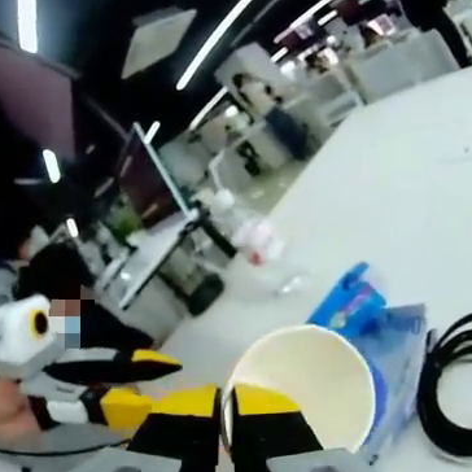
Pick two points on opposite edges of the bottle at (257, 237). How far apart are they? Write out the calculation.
Physical size ≈ 5.5 cm
Opposite edges: (239, 252), (271, 227)
Size in the image = √((271 - 239)² + (252 - 227)²) = 41 px
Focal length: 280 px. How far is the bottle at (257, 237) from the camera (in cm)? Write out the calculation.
Distance from the camera = focal length × physical size / size in the image = 280 × 5.5 / 41 = 37.6 cm
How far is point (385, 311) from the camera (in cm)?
21.1
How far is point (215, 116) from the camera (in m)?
4.11
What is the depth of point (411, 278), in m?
0.24
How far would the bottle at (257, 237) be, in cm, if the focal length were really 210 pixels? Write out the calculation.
Distance from the camera = focal length × physical size / size in the image = 210 × 5.5 / 41 = 28.2 cm
